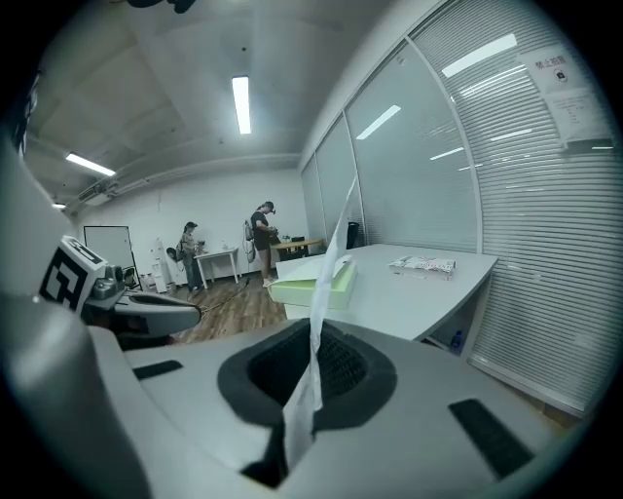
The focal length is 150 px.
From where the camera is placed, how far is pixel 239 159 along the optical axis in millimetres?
2726

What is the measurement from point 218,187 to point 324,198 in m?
2.617

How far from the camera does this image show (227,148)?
2.733 metres

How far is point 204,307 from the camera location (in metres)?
1.931

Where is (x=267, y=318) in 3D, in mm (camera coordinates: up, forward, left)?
(-852, 1620, 520)

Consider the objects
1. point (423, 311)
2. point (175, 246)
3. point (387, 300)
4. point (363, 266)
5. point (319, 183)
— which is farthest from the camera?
point (175, 246)

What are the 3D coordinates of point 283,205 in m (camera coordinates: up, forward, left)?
(1.022, 3.492, 0.661)

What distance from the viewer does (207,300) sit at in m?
2.174

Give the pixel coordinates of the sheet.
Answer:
[327,278]

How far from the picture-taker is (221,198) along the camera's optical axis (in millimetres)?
3120

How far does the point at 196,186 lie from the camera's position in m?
2.915

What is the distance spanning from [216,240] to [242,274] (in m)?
1.041

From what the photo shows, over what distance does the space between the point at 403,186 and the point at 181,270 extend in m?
4.585

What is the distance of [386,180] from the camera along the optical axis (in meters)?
1.145

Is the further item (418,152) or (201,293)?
(201,293)

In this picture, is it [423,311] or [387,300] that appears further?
[387,300]

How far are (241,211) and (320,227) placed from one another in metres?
1.955

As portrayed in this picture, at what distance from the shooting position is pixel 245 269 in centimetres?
340.5
